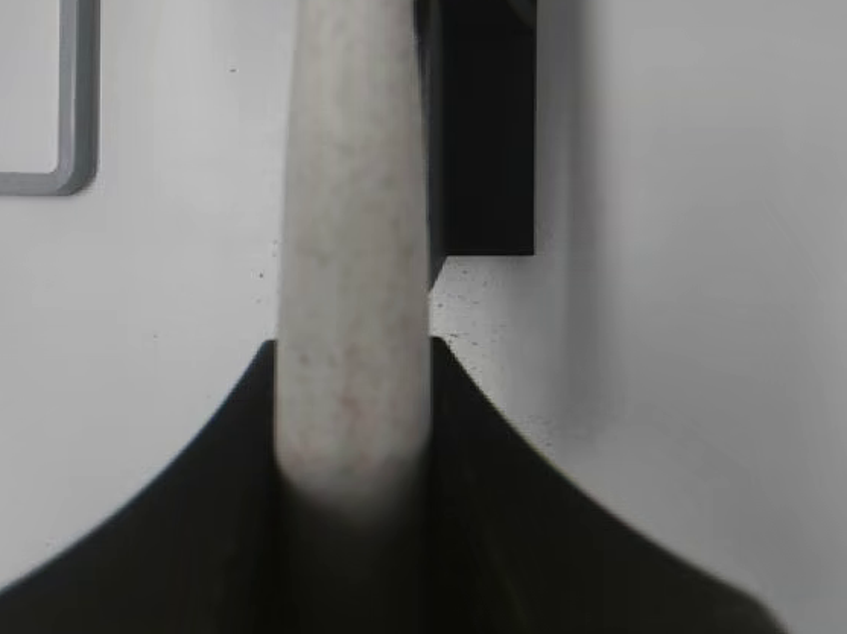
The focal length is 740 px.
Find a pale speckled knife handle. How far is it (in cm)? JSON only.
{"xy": [352, 364], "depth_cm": 8.4}
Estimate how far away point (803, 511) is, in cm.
25.4
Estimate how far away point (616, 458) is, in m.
0.26
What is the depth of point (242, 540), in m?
0.07
